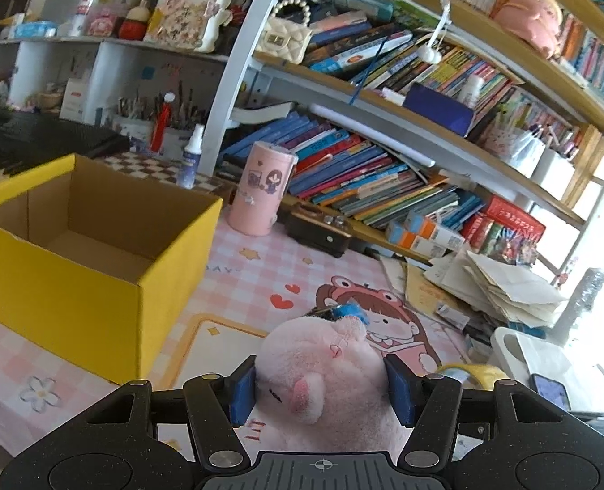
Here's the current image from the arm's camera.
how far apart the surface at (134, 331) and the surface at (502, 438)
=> It's about 236mm.
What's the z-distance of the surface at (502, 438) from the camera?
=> Roughly 55mm from the viewpoint.
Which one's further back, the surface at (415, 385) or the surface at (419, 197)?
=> The surface at (419, 197), I'd say.
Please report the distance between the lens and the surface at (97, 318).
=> Depth: 216mm.
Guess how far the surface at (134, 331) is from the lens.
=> Estimated at 219mm.
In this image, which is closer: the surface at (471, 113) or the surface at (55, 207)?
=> Pretty sure it's the surface at (55, 207).
